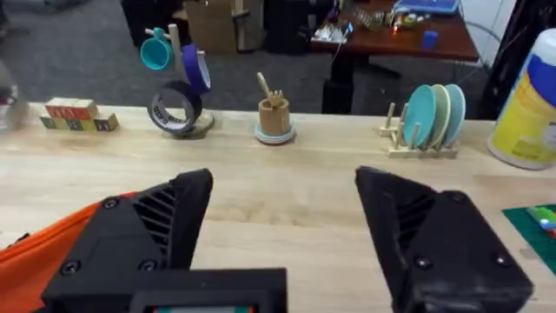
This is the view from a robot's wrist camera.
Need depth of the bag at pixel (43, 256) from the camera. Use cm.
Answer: about 35.7 centimetres
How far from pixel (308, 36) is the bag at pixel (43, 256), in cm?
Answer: about 128.0 centimetres
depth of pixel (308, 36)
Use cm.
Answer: about 140.5 centimetres
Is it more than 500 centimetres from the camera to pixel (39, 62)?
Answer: no
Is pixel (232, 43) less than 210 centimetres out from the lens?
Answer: no
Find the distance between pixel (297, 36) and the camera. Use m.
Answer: about 3.148 metres
